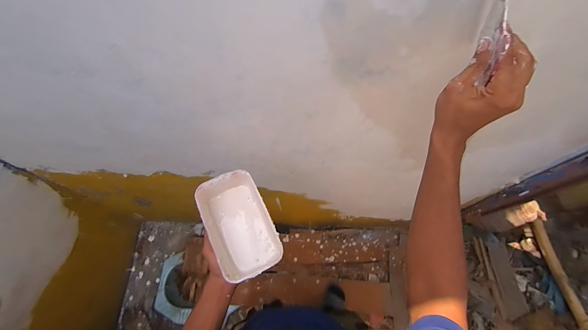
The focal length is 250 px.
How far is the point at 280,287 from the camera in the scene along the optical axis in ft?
4.518

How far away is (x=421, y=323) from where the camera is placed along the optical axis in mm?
311

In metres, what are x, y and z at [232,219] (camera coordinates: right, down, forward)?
(-0.126, 0.112, 0.516)

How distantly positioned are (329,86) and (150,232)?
141.1 cm

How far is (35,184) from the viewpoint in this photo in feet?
2.752

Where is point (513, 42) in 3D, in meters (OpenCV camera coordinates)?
(0.237, -0.132, 0.272)

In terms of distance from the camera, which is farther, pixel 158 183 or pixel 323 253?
pixel 323 253

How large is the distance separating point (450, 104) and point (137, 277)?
1.597 meters

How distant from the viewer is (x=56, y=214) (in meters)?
0.900

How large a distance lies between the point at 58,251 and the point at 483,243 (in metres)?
2.130

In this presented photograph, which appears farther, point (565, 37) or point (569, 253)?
point (569, 253)

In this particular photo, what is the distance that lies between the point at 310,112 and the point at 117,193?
1.021m

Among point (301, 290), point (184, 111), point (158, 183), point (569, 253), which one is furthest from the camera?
point (569, 253)

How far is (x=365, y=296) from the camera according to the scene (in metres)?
1.386

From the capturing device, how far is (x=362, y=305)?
1370mm

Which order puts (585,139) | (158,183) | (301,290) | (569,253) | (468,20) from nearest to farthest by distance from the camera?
(468,20), (585,139), (158,183), (301,290), (569,253)

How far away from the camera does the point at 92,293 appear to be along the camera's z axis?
1146 mm

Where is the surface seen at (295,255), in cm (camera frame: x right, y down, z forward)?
(1.0, 51.9, 144.9)

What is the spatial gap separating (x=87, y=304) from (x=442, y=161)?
58.97 inches

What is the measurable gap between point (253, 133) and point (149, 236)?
1206mm

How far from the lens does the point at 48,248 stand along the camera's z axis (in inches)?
34.82

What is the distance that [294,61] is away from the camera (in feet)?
1.293

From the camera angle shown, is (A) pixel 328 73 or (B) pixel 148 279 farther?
(B) pixel 148 279
